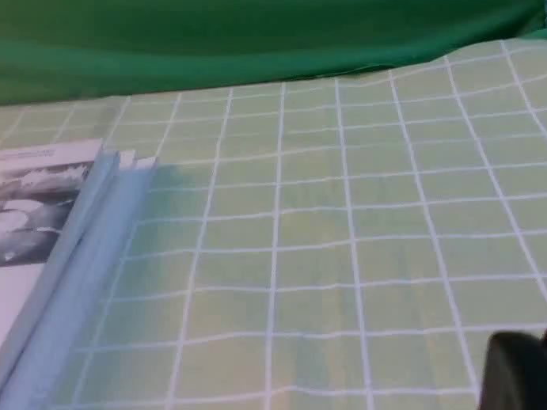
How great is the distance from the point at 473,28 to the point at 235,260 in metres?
0.335

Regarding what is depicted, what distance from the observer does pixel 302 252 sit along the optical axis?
0.408 metres

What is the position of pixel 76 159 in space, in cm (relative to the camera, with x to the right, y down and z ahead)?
(-12.4, -2.9, 45.2)

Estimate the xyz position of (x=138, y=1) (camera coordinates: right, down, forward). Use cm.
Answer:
(-11.6, -17.5, 61.5)

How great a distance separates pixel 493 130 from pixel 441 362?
215 mm

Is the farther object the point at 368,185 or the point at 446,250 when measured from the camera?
the point at 368,185

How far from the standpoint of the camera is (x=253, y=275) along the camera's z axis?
0.398m

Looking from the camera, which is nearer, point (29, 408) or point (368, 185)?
point (29, 408)

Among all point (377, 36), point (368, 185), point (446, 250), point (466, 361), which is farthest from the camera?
point (377, 36)

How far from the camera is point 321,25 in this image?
61.5cm

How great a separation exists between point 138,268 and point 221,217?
6.4cm

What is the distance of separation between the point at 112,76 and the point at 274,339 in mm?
371

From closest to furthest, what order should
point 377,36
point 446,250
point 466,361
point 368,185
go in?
point 466,361 → point 446,250 → point 368,185 → point 377,36

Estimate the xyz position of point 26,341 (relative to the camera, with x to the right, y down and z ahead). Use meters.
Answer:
(-0.119, 0.066, 0.350)

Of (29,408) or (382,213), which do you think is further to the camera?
(382,213)

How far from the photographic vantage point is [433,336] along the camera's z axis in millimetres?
341

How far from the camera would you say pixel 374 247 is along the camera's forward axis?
40.3cm

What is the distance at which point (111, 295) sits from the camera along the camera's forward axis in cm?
40.1

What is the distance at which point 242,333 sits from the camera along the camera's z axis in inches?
14.25

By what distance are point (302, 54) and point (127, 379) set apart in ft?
1.192

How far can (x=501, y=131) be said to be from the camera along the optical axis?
48.6cm

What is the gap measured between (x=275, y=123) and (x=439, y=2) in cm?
18.5

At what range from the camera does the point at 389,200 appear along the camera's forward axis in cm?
44.0
